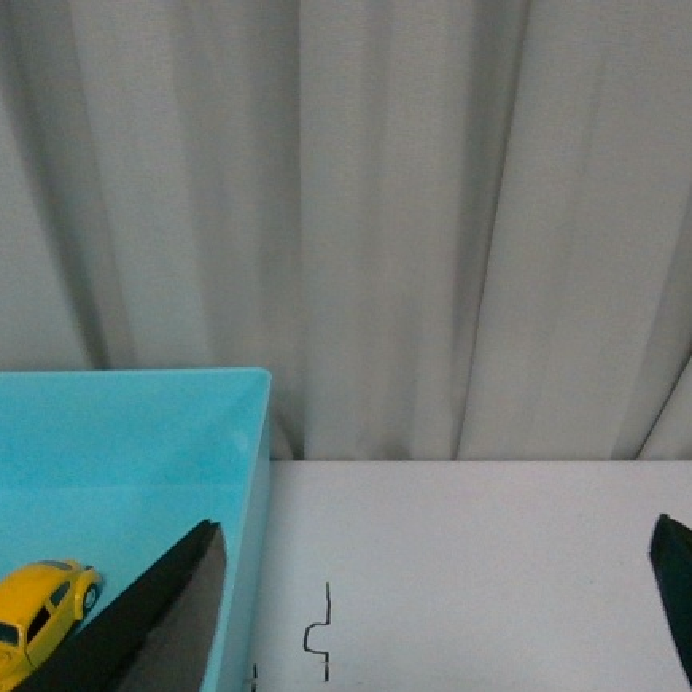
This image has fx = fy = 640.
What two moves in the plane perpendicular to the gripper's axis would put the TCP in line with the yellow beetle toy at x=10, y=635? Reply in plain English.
The alignment correction needed for the yellow beetle toy at x=10, y=635 in gripper coordinates is 19.6cm to the left and 20.5cm down.
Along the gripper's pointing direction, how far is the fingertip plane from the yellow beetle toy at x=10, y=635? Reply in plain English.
Approx. 14.3cm.
